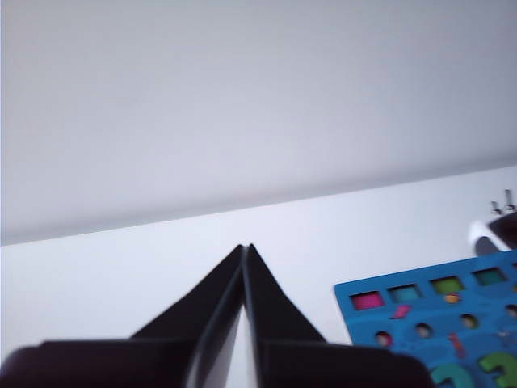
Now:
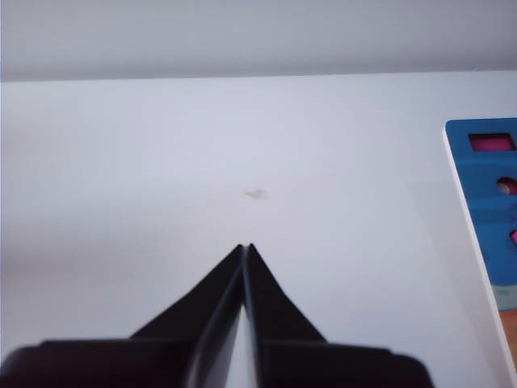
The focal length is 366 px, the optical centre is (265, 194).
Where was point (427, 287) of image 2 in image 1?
out of view
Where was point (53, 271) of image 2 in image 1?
out of view
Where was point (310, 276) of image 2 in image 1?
out of view
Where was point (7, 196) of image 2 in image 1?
out of view
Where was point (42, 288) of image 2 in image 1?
out of view
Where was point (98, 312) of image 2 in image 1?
out of view
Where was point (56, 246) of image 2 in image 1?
out of view
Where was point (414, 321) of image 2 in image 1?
out of view
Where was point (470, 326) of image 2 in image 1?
out of view
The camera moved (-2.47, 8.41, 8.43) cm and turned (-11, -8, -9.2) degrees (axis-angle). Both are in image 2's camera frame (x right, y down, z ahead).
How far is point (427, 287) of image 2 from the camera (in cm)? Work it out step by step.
Match in image 1: out of view, so can't triangulate
Depth by eye ≈ 27.5 cm
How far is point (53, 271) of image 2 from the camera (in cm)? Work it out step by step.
Match in image 1: out of view, so can't triangulate
Depth by eye ≈ 29.6 cm
